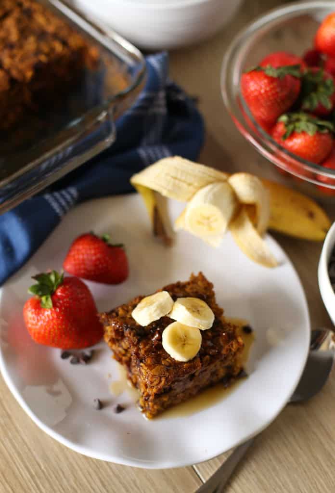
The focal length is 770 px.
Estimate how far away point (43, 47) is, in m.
0.606
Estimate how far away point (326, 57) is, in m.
0.610
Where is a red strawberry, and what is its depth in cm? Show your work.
Location: (61, 313)
Edges: (33, 278), (92, 344)
Size in the image = √((92 − 33)² + (344 − 278)²) = 89 px
Physical size ≈ 6.0 cm
Distance from the camera = focal length × physical size / size in the image = 770 × 6.0 / 89 = 51.9 cm
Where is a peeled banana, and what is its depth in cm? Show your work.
Location: (226, 206)
Edges: (132, 183), (327, 230)
Size in the image = √((327 − 132)² + (230 − 183)²) = 201 px
Physical size ≈ 14.6 cm
Distance from the camera = focal length × physical size / size in the image = 770 × 14.6 / 201 = 55.9 cm
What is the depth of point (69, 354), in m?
0.525
